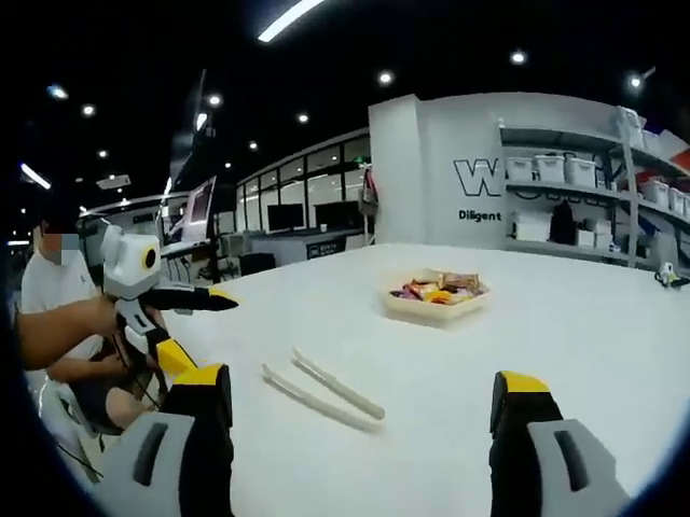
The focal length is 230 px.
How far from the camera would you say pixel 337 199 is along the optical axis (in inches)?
160.32

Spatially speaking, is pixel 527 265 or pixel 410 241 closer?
pixel 527 265

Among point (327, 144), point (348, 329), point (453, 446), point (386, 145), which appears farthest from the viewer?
point (327, 144)

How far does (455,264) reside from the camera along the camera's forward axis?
71.1 cm

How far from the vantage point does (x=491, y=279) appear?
1.738ft

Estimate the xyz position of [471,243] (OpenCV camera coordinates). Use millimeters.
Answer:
(1380, -307, 2505)

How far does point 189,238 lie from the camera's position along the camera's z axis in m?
0.77

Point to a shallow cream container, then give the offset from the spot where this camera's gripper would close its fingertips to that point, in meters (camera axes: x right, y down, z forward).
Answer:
(435, 296), offset (0.120, -0.009, 0.242)

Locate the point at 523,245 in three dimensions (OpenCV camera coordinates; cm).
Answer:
(152.8, -22.4, 168.9)

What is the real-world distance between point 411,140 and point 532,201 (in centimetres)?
161.5

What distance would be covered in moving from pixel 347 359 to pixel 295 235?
2459mm

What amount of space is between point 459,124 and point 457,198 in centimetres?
99.3

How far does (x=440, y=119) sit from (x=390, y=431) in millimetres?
3178

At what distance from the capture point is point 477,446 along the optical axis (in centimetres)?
11.8

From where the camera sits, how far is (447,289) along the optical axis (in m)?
0.42

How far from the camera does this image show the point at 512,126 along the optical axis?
142.5 centimetres

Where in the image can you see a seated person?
[54, 288]

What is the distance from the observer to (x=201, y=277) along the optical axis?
3.58m

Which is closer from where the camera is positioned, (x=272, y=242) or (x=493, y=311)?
(x=493, y=311)
